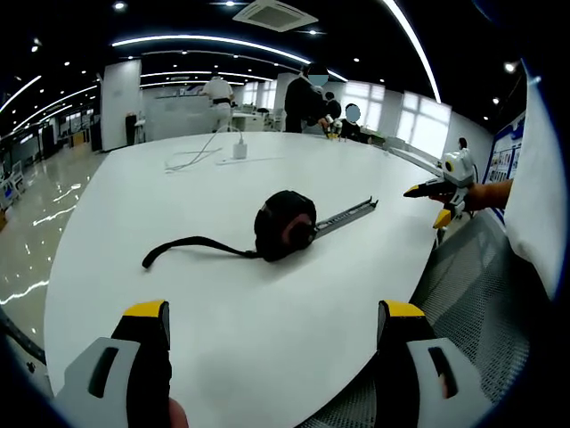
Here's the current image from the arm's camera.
**Question:** How far into the scene is the spot at pixel (210,158), counting from the camera?
**Answer:** About 60cm

**Question:** How far into the scene is the spot at pixel (293,271), counting from the camera?
**Answer:** About 24cm

**Question:** How far into the scene is the spot at pixel (407,109), counting from the camera?
**Answer:** About 367cm

